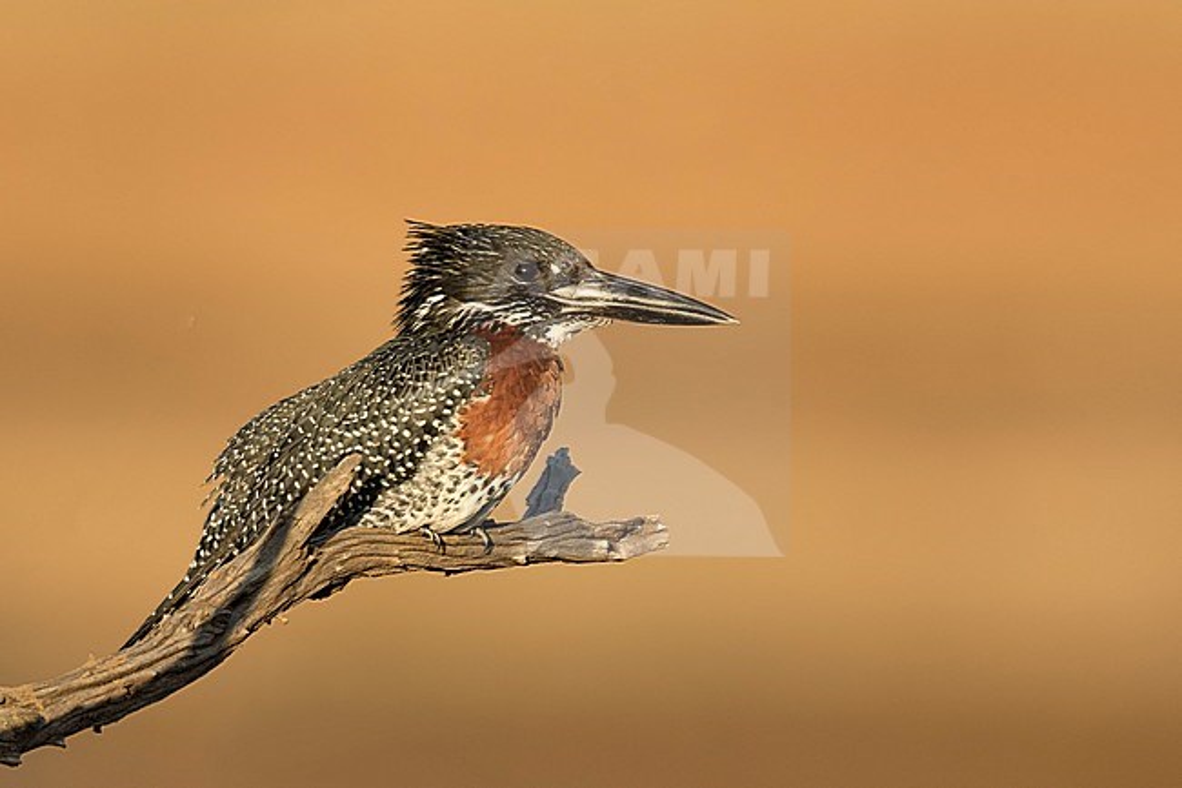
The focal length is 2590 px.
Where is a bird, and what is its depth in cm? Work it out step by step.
Pixel: (428, 395)
Edge pixels: (122, 646), (619, 275)
Size in the image = sqrt((619 - 122)**2 + (646 - 275)**2) = 620 px
Physical size ~ 32.0 cm
Distance from the camera = focal length * physical size / size in the image = 2590 * 32.0 / 620 = 133.7 cm
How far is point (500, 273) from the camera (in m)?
1.328
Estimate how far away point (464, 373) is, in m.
1.341
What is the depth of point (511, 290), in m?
1.327
